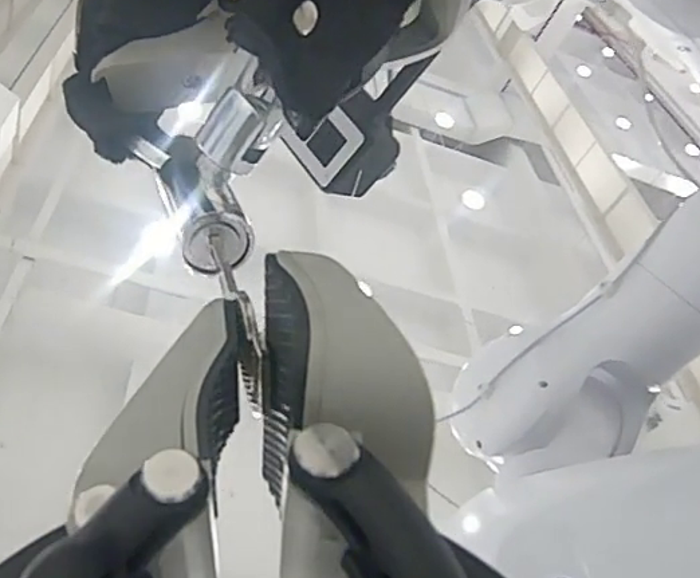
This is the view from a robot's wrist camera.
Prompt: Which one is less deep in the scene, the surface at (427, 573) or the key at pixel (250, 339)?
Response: surface at (427, 573)

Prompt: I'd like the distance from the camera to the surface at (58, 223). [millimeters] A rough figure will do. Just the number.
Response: 4411

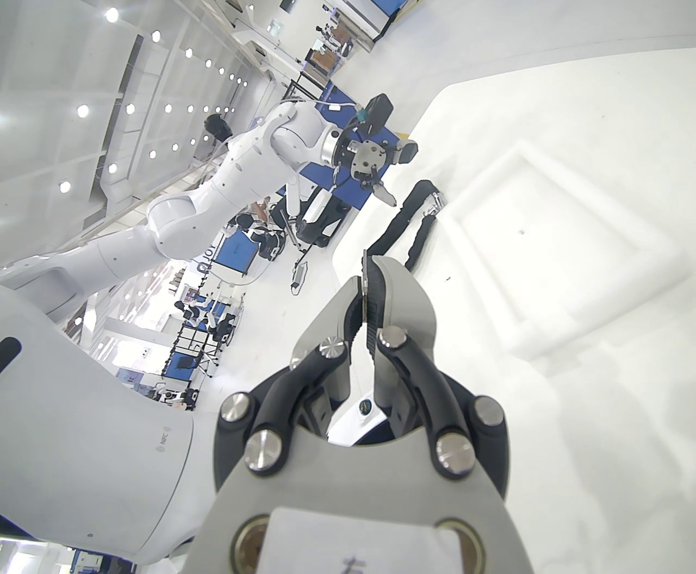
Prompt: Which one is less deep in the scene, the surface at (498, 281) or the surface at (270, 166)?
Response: surface at (498, 281)

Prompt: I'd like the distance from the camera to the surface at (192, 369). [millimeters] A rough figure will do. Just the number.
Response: 4359

